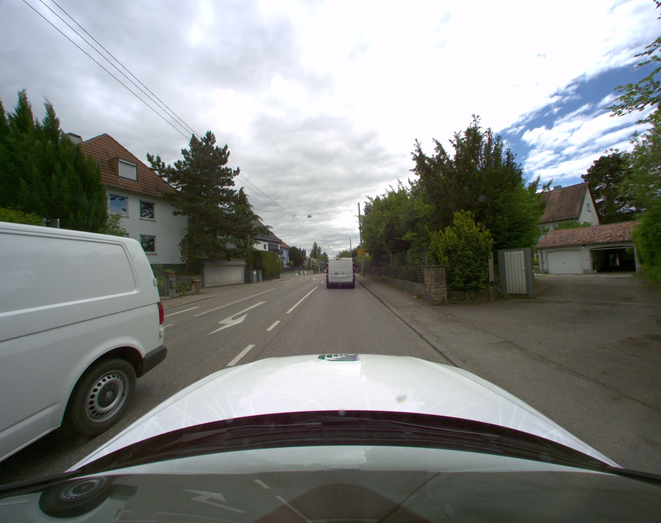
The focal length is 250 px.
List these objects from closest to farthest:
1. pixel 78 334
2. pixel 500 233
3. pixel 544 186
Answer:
pixel 78 334 < pixel 500 233 < pixel 544 186

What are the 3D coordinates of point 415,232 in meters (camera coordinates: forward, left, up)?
(12.93, -4.18, 1.41)

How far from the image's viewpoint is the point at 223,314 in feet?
26.2

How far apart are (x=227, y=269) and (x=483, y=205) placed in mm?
22330

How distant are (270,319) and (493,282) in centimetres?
828

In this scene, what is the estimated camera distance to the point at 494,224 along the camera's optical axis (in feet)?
30.4

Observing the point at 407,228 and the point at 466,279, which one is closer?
the point at 466,279

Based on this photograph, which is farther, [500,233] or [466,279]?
[500,233]

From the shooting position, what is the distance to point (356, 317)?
7.30 m

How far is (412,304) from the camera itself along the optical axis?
27.7ft

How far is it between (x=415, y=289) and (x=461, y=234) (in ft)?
8.75

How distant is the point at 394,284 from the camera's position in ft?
44.7

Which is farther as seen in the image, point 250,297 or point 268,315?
point 250,297

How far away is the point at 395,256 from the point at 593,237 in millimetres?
21002

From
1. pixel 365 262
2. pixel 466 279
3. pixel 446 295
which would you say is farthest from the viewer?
pixel 365 262

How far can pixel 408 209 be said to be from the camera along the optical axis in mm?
14013

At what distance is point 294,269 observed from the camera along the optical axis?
2120 inches

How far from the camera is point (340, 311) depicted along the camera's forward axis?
784cm

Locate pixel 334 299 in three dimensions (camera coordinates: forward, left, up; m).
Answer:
(10.78, 0.03, -1.68)

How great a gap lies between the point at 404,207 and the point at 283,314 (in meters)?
10.3

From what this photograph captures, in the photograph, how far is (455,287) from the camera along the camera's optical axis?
27.4 feet

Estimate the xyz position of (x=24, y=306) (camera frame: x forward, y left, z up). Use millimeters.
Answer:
(1813, 2279, -339)

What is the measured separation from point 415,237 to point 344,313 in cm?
700
